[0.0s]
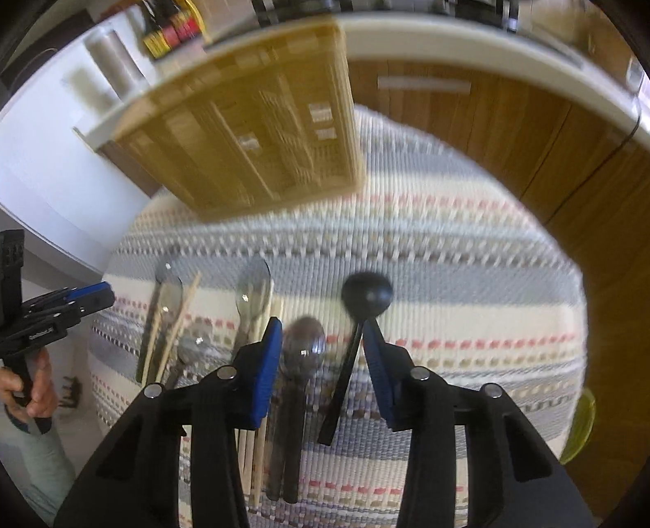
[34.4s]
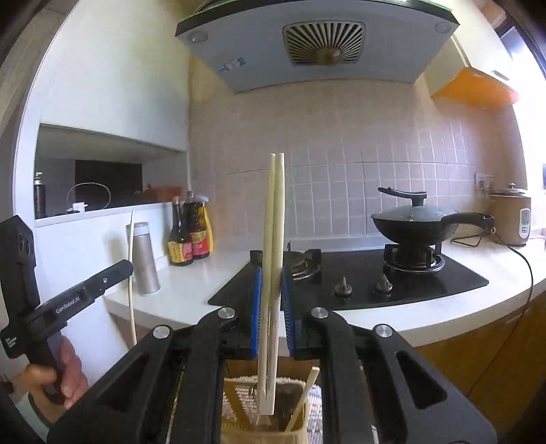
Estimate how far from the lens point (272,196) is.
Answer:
It's 133 millimetres away.
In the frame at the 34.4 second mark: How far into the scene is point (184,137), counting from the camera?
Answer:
The depth is 911 millimetres.
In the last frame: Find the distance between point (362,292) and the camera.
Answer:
Close to 435 millimetres.
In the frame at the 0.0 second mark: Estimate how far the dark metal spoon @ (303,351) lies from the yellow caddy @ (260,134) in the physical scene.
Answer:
Just about 152 millimetres.
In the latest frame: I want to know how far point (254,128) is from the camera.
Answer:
Depth: 874 millimetres.
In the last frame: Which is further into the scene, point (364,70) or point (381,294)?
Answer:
That would be point (364,70).
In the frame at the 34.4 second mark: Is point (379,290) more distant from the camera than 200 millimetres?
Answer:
yes
